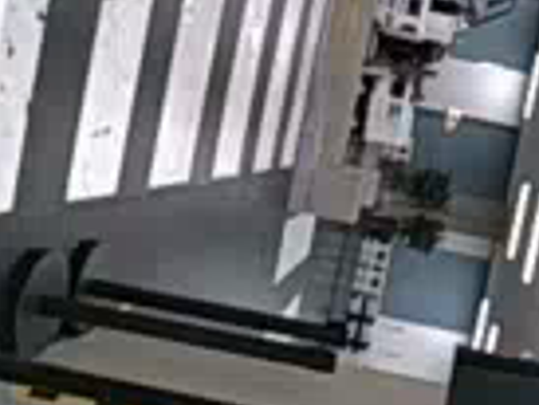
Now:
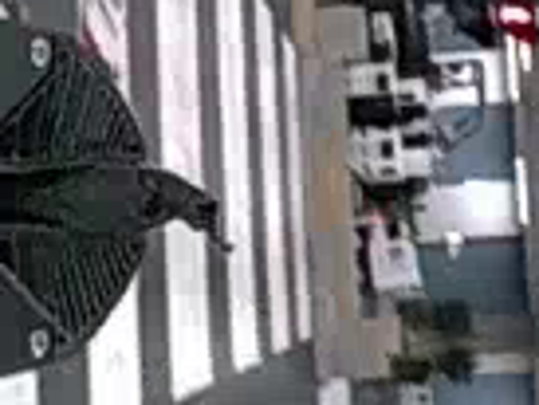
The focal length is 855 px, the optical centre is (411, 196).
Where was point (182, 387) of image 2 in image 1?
[159, 177]
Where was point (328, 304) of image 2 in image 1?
[316, 140]
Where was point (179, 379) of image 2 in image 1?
[158, 168]
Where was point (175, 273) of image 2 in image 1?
[179, 66]
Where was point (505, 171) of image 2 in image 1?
[523, 61]
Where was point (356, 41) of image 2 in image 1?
out of view
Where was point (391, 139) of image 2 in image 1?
out of view
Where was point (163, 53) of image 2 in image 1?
out of view
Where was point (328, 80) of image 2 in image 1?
out of view
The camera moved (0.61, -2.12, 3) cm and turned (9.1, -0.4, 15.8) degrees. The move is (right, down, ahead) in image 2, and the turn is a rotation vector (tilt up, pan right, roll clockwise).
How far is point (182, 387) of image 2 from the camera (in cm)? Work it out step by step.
In image 1: (159, 177)
Lens distortion: small
With the camera's turn undone = (159, 177) rotated by (-9.1, 0.4, -15.8) degrees = (185, 382)
Shift in y = 382 - 387 = -5 px, too small to triangulate
Depth by eye ~ 309.7 cm
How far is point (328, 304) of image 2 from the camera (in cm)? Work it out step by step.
In image 1: (316, 140)
Lens distortion: small
With the camera's turn undone = (316, 140) rotated by (-9.1, 0.4, -15.8) degrees = (329, 302)
Shift in y = 302 - 304 = -2 px, too small to triangulate
Depth by eye ~ 634.9 cm
